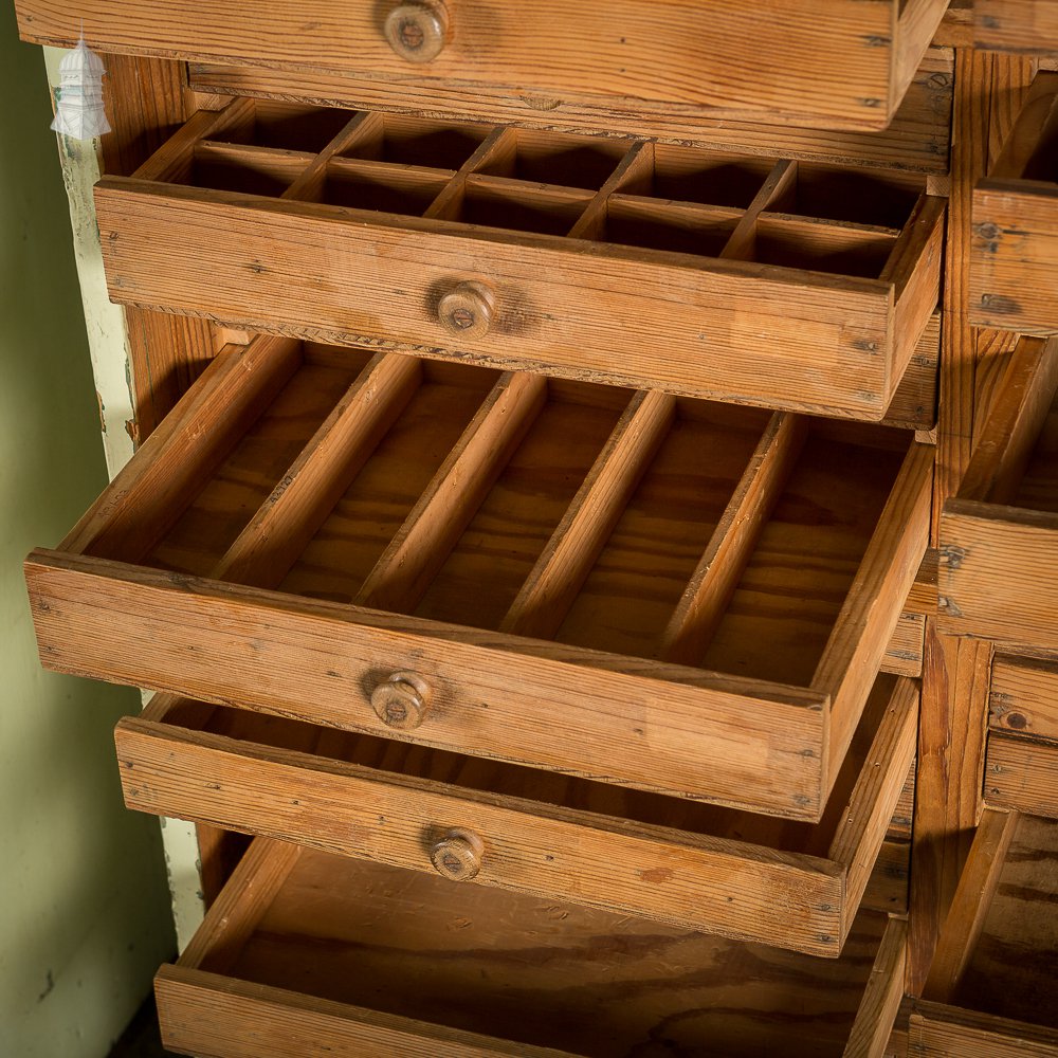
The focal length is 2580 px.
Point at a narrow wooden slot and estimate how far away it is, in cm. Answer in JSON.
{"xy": [662, 531], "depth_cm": 157.6}
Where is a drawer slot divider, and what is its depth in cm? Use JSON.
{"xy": [733, 541], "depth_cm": 146.5}
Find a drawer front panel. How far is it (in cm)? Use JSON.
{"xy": [541, 253], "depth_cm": 136.9}
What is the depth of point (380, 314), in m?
1.414
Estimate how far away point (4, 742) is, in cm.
192.1
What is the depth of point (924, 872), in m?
1.659
